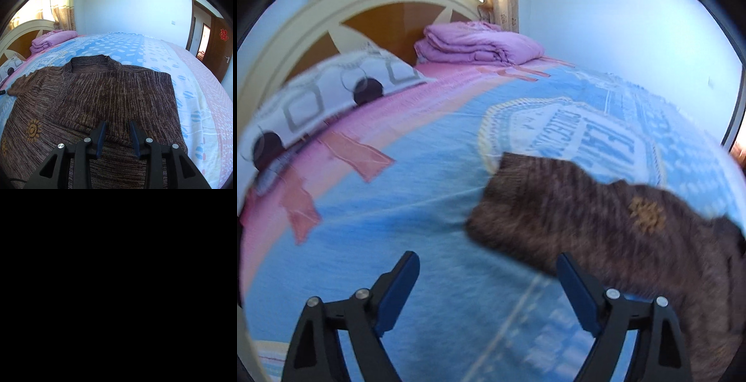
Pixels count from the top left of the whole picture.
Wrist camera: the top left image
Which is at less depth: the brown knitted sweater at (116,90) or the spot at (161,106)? The spot at (161,106) is in front.
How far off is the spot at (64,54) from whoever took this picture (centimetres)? It's roughly 34.6 cm from the lens.
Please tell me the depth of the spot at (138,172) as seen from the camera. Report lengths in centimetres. 7.6 cm from the camera.
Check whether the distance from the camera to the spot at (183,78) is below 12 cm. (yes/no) No
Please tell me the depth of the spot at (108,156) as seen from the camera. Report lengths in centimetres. Maybe 9.1 cm.
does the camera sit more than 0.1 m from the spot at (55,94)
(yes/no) Yes
